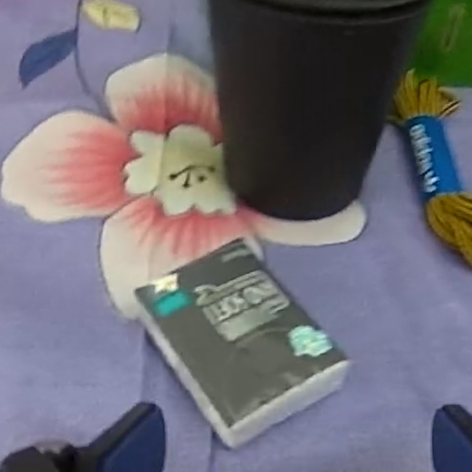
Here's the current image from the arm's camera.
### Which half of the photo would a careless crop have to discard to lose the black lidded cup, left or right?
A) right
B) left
A

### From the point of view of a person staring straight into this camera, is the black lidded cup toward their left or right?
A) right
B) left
B

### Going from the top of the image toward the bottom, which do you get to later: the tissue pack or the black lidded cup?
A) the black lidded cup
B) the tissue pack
B

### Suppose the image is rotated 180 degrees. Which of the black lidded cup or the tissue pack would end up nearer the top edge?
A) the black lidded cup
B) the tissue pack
B

